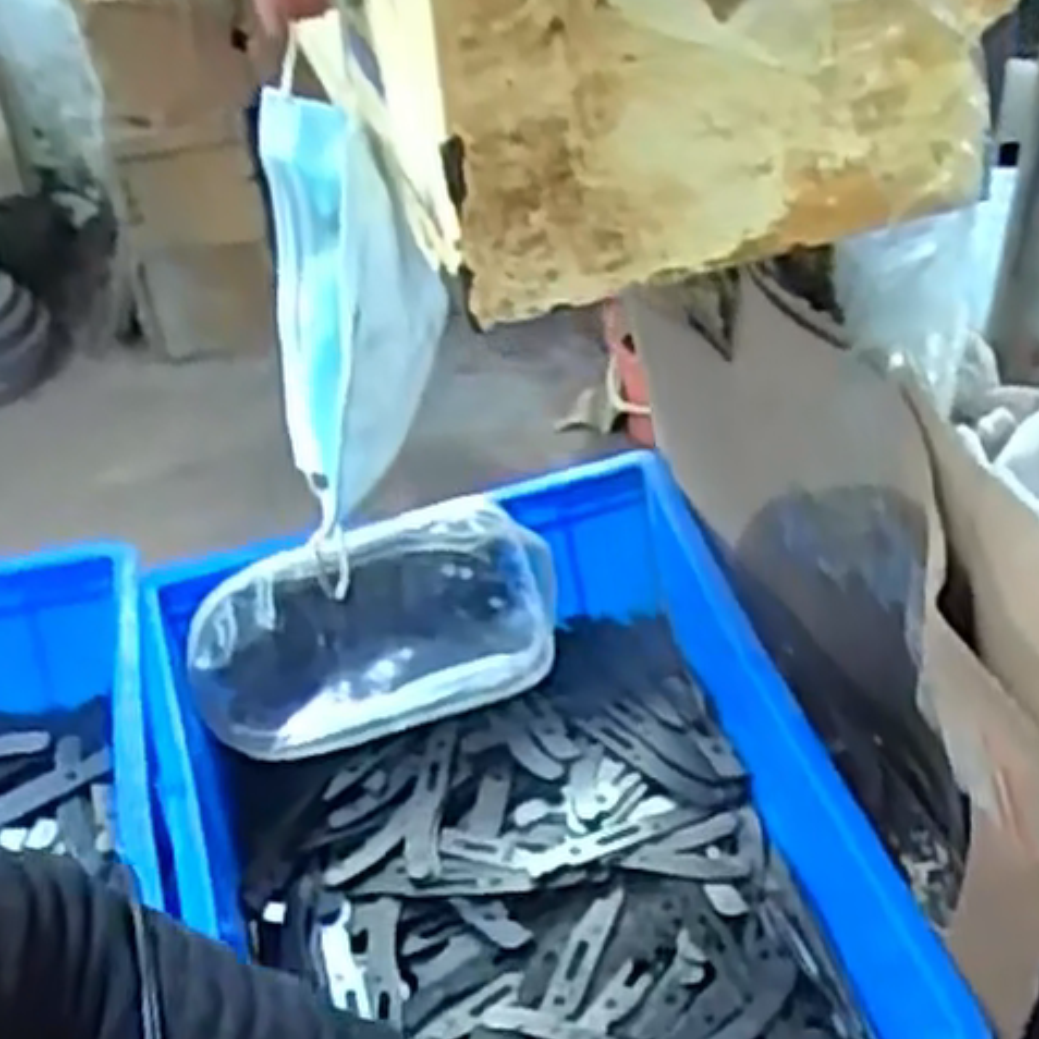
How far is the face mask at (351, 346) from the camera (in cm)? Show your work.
Opposite edges: (287, 87), (335, 549)
Physical span ≈ 18.1 cm
Span in the image = √((335 − 287)² + (549 − 87)²) = 464 px
Focal length ≈ 1530 px
Depth = focal length × physical span ÷ span in the image = 1530 × 18.1 ÷ 464 = 59.7 cm
